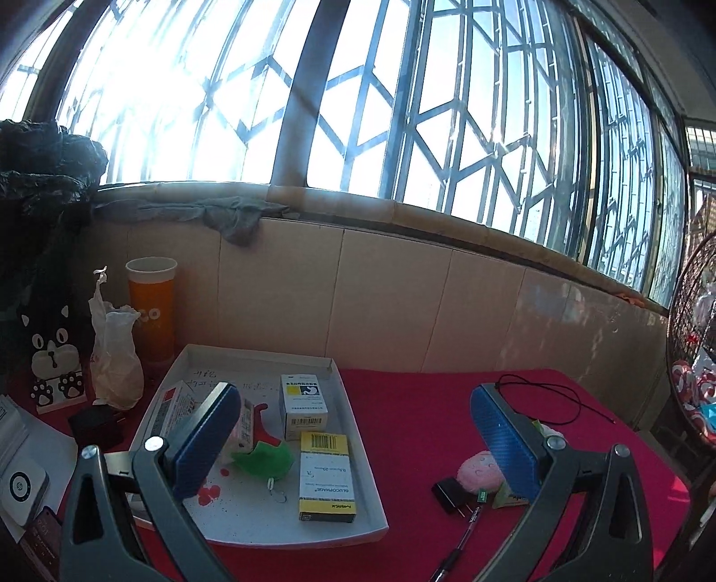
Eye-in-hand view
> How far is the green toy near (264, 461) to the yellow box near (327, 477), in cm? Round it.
about 7 cm
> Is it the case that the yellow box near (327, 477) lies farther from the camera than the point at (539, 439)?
yes
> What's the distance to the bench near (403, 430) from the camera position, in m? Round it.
about 0.37 m
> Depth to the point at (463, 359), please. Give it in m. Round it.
about 0.55 m
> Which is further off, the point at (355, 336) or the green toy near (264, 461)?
the point at (355, 336)
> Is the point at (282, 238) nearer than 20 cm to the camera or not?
no
